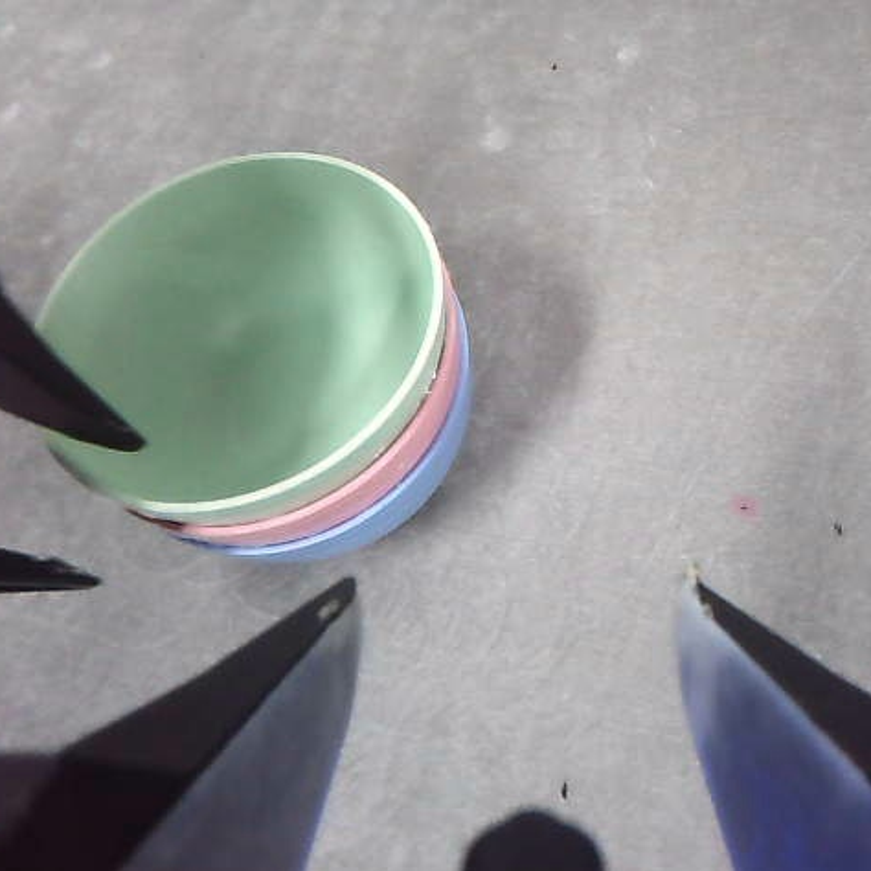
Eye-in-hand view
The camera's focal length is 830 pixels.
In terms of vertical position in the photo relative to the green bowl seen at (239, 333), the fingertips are further down.
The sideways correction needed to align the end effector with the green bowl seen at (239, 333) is 123 mm to the left.
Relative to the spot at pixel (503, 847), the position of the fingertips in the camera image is higher.
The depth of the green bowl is 366 mm.
